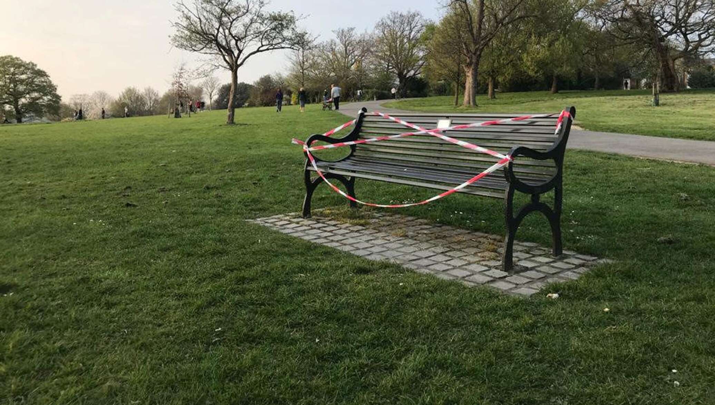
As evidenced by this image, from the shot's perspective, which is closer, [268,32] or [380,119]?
[380,119]

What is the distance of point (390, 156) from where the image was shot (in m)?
6.71

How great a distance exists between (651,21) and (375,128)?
42.4 meters

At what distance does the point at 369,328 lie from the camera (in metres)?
3.35

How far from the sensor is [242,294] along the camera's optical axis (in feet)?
12.8

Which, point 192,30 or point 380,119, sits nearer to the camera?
point 380,119

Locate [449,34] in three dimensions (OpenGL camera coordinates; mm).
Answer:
(6307, 11570, -37969)

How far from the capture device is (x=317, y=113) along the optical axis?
101ft

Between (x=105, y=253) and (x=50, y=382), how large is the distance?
2.32 m

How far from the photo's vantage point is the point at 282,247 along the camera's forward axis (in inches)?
201

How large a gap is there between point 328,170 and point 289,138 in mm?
10259

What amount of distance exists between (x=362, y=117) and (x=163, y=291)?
3.98 meters

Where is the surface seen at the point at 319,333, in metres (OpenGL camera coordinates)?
(-0.23, -0.78, -3.30)

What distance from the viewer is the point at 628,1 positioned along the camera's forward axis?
1646 inches

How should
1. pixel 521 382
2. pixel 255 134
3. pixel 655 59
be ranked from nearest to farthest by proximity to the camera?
pixel 521 382
pixel 255 134
pixel 655 59

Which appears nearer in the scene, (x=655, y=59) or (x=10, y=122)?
(x=655, y=59)

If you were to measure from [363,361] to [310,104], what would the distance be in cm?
5587

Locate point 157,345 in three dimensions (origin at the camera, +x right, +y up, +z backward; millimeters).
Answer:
(-1148, -818, -3166)

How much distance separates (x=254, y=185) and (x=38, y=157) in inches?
300

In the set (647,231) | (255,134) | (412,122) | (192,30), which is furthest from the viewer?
(192,30)

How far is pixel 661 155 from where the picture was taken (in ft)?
36.7

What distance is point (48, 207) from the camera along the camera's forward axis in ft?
23.3

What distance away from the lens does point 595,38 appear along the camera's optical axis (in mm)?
46406
